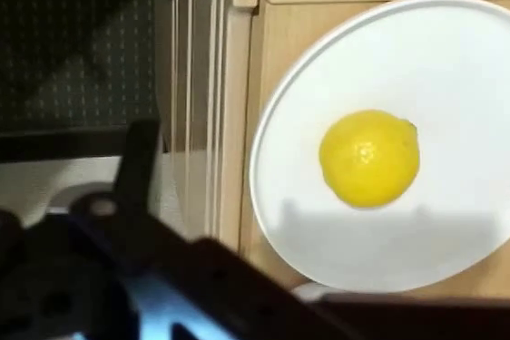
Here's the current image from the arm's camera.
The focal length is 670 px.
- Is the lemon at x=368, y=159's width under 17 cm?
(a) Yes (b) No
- a
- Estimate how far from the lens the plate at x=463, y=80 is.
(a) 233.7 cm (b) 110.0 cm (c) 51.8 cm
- c
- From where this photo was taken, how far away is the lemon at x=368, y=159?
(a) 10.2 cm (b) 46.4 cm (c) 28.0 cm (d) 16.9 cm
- b
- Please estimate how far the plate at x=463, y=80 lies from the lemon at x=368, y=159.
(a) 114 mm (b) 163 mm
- a
